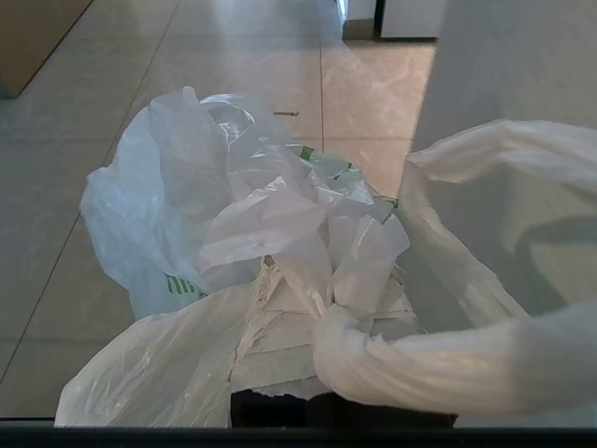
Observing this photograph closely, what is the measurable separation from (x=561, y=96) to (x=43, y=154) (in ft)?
4.267

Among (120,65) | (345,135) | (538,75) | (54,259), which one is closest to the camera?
(538,75)

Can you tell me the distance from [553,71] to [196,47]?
1.551 m

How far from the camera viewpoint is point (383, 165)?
1.095 meters

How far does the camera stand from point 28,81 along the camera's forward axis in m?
1.366

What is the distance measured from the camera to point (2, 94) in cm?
130.1

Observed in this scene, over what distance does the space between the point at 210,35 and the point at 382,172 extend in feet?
3.188

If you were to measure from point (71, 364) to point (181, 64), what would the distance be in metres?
1.093

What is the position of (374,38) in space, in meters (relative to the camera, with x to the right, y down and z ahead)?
(0.285, -0.704, 1.532)

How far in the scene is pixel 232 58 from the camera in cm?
146.1

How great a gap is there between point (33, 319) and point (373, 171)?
0.864 metres

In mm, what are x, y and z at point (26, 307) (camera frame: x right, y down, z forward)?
(-581, 177, 828)

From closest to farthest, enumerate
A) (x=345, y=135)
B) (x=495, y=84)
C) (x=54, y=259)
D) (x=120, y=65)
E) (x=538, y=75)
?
(x=538, y=75) < (x=495, y=84) < (x=54, y=259) < (x=345, y=135) < (x=120, y=65)

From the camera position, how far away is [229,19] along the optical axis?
1661 mm

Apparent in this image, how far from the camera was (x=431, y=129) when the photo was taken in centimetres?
34.6

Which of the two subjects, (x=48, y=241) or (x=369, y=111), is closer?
(x=48, y=241)

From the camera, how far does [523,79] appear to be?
0.197 m

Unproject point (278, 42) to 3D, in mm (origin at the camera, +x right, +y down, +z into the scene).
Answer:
(-79, -694, 1531)

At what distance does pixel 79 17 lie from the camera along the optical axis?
1.673 metres

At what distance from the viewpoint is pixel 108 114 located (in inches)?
49.35

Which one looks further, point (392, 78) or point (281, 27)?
point (281, 27)

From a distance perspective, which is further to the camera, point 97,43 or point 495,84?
point 97,43
